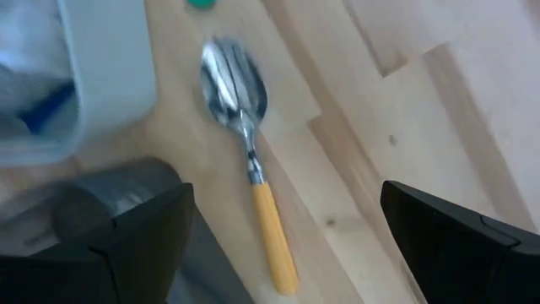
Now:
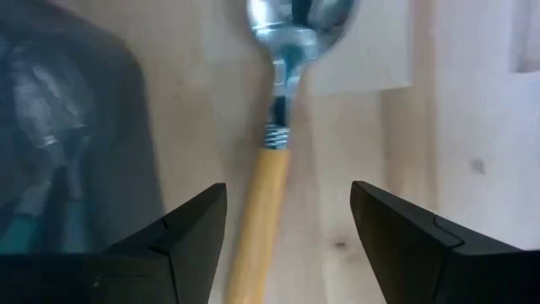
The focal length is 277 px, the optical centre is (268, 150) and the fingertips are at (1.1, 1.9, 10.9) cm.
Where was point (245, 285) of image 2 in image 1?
[284, 273]
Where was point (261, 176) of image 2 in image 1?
[259, 202]
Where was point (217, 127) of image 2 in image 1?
[225, 184]
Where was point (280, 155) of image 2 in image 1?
[265, 186]
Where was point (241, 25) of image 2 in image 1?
[213, 122]
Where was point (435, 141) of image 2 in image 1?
[356, 137]
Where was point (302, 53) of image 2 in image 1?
[250, 124]
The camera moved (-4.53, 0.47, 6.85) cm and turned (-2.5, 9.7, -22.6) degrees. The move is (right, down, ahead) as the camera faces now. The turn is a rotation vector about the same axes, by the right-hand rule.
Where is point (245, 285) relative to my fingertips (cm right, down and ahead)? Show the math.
Same point in image 1: (284, 273)
Lens distortion: small
Without the rotation = (284, 273) rotated by (2.5, -9.7, 22.6) degrees = (192, 249)
Disparity in x = 192 - 245 = -53 px
Pixels from centre = 192 - 268 = -76 px
Depth = (focal length × move right - pixels from centre × move ahead) / disparity = (277 × (-4.53) - (-76) × 6.85) / (-53) = (-1254.81 - (-520.6)) / (-53) = -734.21 / (-53) = 13.9 cm
Right of the camera = (x - centre x) × depth / focal length = (245 - 268) × 13.9 / 277 = -1.2 cm
Down from the camera = (y - centre y) × depth / focal length = (285 - 150) × 13.9 / 277 = 6.8 cm
From the fingertips = (right, down, depth) - fingertips = (-1.2, 6.8, 13.9) - (1.1, 1.9, 10.9) = (-2.3, 4.9, 3.0) cm
Between the fingers? no
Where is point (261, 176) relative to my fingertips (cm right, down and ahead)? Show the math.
Same point in image 1: (259, 202)
Lens distortion: small
Without the rotation = (259, 202) rotated by (2.5, -9.7, 22.6) degrees = (195, 174)
Disparity in x = 195 - 261 = -66 px
Pixels from centre = 195 - 268 = -73 px
Depth = (focal length × move right - pixels from centre × move ahead) / disparity = (277 × (-4.53) - (-73) × 6.85) / (-66) = (-1254.81 - (-500.05)) / (-66) = -754.76 / (-66) = 11.4 cm
Right of the camera = (x - centre x) × depth / focal length = (261 - 268) × 11.4 / 277 = -0.3 cm
Down from the camera = (y - centre y) × depth / focal length = (176 - 150) × 11.4 / 277 = 1.1 cm
From the fingertips = (right, down, depth) - fingertips = (-0.3, 1.1, 11.4) - (1.1, 1.9, 10.9) = (-1.4, -0.8, 0.5) cm
Between the fingers? maybe
